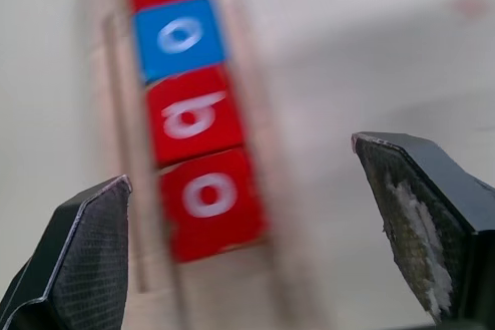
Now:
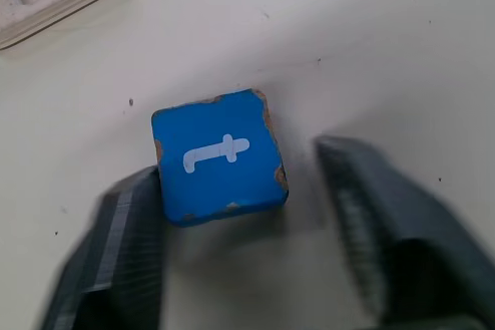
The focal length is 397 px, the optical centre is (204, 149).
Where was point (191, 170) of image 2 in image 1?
moved
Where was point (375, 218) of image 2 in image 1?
on the gripper
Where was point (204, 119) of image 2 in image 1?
moved
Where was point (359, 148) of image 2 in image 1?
on the gripper
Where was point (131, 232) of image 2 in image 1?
on the gripper
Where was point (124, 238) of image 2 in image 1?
on the gripper
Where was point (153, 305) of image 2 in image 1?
on the gripper
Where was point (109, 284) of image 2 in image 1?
on the gripper
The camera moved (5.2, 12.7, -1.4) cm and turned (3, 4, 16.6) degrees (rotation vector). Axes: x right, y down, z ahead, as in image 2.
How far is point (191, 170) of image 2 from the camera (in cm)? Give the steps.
Match in image 1: it moved, so can't triangulate
Estimated depth: about 9.8 cm
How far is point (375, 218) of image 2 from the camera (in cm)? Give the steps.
Match in image 1: it moves with the camera, so can't triangulate
Estimated depth: about 6.9 cm
